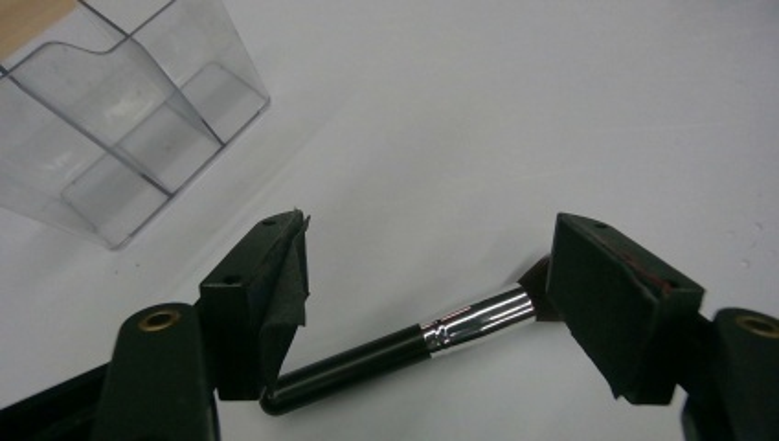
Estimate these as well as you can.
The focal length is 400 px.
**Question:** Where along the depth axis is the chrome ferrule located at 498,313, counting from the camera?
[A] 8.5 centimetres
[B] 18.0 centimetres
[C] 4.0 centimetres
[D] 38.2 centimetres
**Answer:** B

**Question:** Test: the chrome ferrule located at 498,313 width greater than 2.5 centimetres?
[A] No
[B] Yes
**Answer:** A

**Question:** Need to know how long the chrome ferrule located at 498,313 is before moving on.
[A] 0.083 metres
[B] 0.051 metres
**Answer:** B

